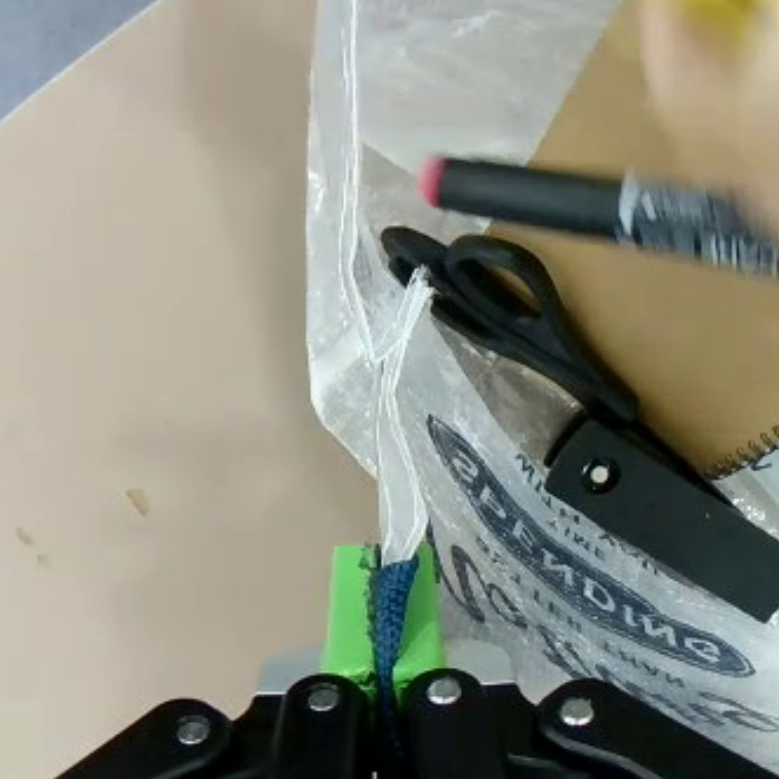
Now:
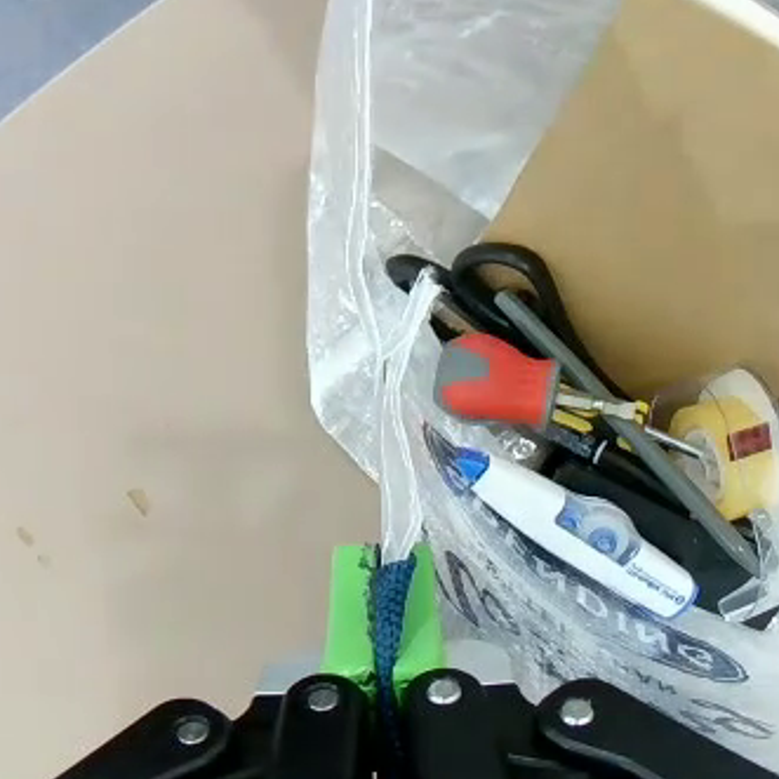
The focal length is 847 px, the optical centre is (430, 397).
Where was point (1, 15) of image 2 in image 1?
[0, 16]
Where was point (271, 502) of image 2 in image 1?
[269, 503]
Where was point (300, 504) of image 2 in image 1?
[297, 505]
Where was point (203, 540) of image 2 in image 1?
[201, 541]
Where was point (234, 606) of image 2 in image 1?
[232, 606]
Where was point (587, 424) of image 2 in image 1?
moved
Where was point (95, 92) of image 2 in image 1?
[93, 94]
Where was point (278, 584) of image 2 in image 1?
[276, 585]
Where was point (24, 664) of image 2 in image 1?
[23, 665]
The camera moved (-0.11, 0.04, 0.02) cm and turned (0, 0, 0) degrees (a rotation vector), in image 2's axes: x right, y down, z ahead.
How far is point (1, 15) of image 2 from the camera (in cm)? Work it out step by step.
Same point in image 1: (0, 16)
Lens distortion: too large to triangulate
Estimated depth ≈ 132.1 cm
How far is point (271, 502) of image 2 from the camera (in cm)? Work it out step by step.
Same point in image 1: (269, 503)
Lens distortion: small
Without the rotation = (269, 503) rotated by (0, 0, 0) degrees = (269, 503)
Parallax in x = 269 - 271 = -2 px, too small to triangulate
Estimated depth ≈ 36.2 cm
